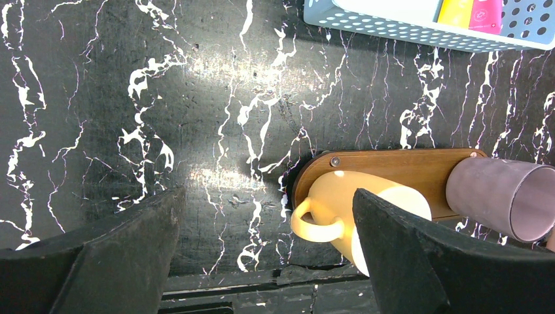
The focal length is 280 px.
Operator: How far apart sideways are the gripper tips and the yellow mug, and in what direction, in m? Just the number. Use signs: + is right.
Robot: +0.053
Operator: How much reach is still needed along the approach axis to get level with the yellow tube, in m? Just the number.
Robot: 0.270
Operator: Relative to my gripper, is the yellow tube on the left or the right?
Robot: right
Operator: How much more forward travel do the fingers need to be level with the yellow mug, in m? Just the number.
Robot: 0.053
